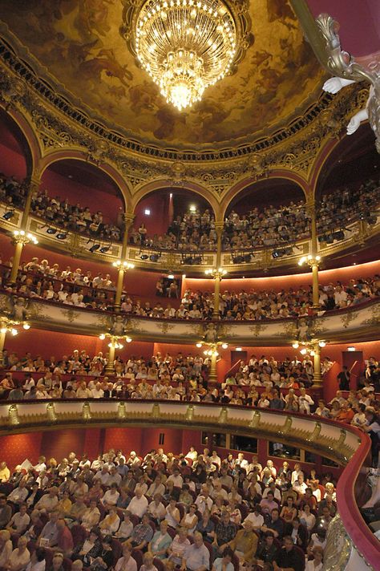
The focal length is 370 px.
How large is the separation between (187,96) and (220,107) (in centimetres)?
619

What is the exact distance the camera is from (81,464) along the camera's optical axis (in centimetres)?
1064

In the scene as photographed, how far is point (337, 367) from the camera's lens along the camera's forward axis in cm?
1424

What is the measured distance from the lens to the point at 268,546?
5.71 m

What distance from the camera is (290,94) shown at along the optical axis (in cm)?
1516

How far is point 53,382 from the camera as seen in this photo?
12.5 m

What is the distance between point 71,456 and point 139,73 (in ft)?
47.1

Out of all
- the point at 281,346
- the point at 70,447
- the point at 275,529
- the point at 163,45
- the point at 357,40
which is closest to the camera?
the point at 357,40

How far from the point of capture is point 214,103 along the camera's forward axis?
53.2 ft

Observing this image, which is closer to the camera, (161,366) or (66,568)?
(66,568)

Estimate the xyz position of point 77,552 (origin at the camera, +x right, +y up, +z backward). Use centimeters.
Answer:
(-187, -444, -607)

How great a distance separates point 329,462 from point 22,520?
875cm

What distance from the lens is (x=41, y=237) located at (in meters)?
15.3

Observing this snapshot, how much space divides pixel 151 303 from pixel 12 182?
855 centimetres

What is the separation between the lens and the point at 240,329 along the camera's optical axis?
625 inches

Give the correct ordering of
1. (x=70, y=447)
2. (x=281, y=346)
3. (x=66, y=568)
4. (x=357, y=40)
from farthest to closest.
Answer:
1. (x=281, y=346)
2. (x=70, y=447)
3. (x=66, y=568)
4. (x=357, y=40)

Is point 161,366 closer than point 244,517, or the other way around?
point 244,517

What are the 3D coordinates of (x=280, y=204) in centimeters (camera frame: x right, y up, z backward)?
(508, 454, -2042)

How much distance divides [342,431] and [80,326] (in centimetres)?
1040

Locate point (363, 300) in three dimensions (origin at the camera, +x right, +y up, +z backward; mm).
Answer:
(5733, -490, -12094)

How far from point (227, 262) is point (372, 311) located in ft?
26.0

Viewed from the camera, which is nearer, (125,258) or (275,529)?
(275,529)

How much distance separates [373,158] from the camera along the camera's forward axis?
16.2 m
